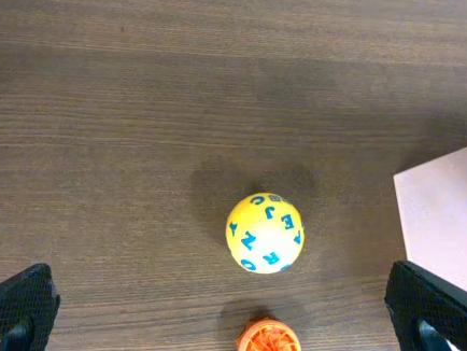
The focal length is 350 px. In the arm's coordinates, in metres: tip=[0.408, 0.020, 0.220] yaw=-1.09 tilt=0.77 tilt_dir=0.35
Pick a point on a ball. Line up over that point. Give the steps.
Ball: at (265, 234)
Where the gripper would land: (193, 272)
Offset right in the image ≈ 0.051 m
Offset up in the image ≈ 0.030 m
Image right, in the arm's axes = (cos(yaw), sin(yaw)) = (cos(-1.09), sin(-1.09)) = (0.462, -0.887)
Image up, in the arm's axes = (-sin(yaw), cos(yaw)) = (0.887, 0.462)
Move = offset right * image right + offset up * image up = 0.051 * (0.462, -0.887) + 0.030 * (0.887, 0.462) = (0.050, -0.031) m
Target = tip + move = (0.408, 0.020) + (0.050, -0.031) = (0.458, -0.011) m
Length of the move = sqrt(0.050^2 + (-0.031)^2) = 0.059 m
Already lined up (within 0.02 m)? 0.059 >= 0.02, so no
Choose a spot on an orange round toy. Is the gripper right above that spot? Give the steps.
Orange round toy: at (268, 335)
Where the gripper would land: (193, 272)
Offset right in the image ≈ 0.062 m
Offset up in the image ≈ -0.049 m
Image right, in the arm's axes = (cos(yaw), sin(yaw)) = (cos(-1.09), sin(-1.09)) = (0.462, -0.887)
Image up, in the arm's axes = (-sin(yaw), cos(yaw)) = (0.887, 0.462)
Move = offset right * image right + offset up * image up = 0.062 * (0.462, -0.887) + (-0.049) * (0.887, 0.462) = (-0.015, -0.078) m
Target = tip + move = (0.408, 0.020) + (-0.015, -0.078) = (0.393, -0.058) m
Length of the move = sqrt((-0.015)^2 + (-0.078)^2) = 0.079 m
Lined up (within 0.02 m)? 0.079 >= 0.02, so no
